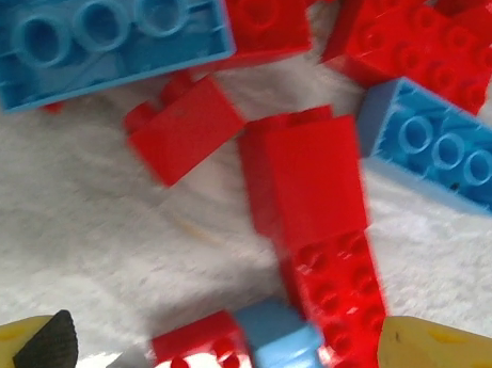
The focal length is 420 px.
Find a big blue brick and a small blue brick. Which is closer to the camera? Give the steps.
Big blue brick: at (132, 14), depth ≈ 11.0 cm
Small blue brick: at (429, 145), depth ≈ 15.8 cm
Compare the depths: 11.0 < 15.8
Answer: big blue brick
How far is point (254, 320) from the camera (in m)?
0.152
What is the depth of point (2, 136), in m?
0.140
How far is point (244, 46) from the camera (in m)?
0.137
